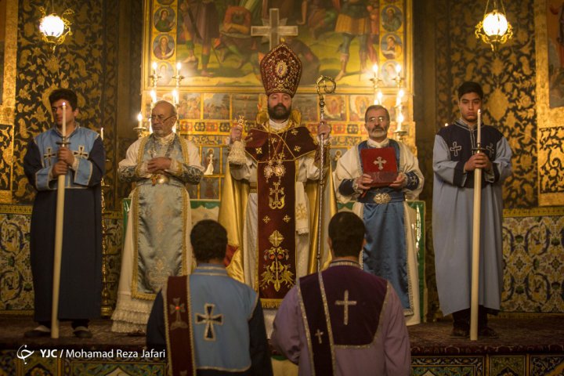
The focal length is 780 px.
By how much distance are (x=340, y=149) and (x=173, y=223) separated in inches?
135

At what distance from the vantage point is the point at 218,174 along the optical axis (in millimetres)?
9812

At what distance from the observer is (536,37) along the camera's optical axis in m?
9.66

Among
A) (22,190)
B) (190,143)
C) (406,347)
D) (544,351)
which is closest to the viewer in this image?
(406,347)

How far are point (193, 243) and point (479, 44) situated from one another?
7122 mm

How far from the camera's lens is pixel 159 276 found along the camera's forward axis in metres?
6.95

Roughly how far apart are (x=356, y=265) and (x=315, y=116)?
5893mm

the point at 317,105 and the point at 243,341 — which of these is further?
the point at 317,105

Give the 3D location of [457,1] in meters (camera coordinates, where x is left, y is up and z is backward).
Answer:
(-2.37, 2.52, -10.62)

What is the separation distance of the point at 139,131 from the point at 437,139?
3.66 meters

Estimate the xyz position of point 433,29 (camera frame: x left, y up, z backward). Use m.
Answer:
(-2.09, 2.19, -10.84)

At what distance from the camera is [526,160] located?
966cm

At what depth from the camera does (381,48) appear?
10.1 meters

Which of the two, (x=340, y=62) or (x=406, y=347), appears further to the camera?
(x=340, y=62)

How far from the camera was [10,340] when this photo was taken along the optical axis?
6.15 metres

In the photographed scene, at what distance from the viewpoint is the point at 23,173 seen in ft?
30.8

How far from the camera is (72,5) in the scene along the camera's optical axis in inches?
398

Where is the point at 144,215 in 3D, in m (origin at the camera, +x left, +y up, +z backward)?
(1.24, -0.24, -7.05)

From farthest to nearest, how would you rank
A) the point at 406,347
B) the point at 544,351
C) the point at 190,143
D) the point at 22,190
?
the point at 22,190, the point at 190,143, the point at 544,351, the point at 406,347

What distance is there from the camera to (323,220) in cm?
695

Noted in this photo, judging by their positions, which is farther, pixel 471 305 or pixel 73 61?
pixel 73 61

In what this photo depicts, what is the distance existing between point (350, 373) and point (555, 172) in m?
6.03

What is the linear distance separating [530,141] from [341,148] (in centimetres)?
233
